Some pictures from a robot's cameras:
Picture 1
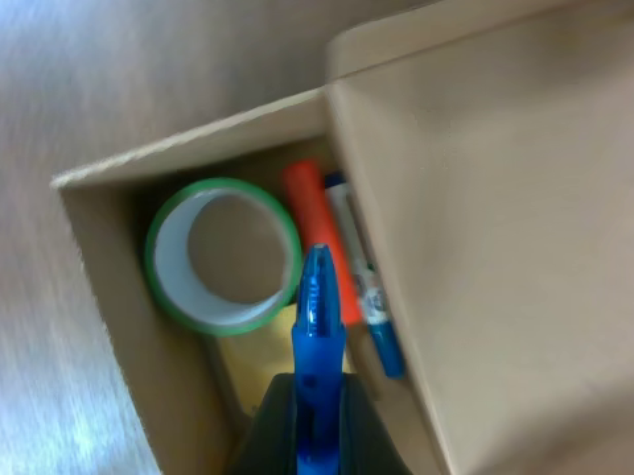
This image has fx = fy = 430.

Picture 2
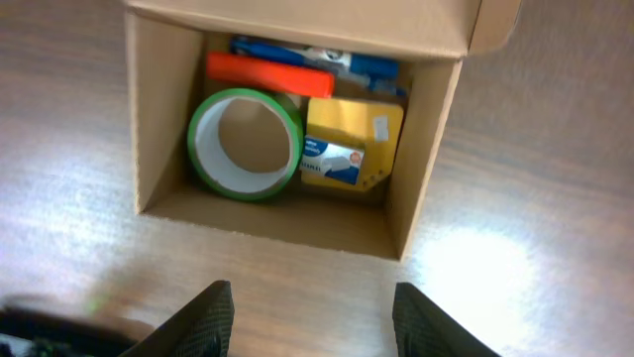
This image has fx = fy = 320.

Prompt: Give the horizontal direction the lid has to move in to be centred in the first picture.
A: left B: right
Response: A

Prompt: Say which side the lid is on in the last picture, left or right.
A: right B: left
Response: A

